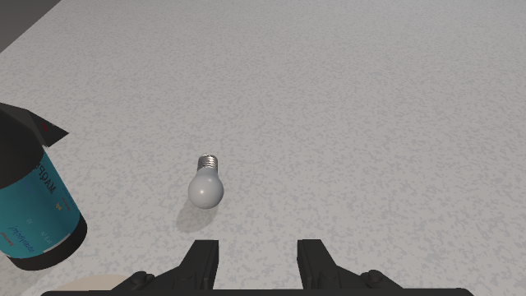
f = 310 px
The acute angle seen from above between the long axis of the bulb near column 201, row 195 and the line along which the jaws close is 85°.
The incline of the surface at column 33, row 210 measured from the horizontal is 90°.
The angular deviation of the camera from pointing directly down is 51°.
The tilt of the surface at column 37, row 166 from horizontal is 89°.
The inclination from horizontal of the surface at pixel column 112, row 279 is 0°.
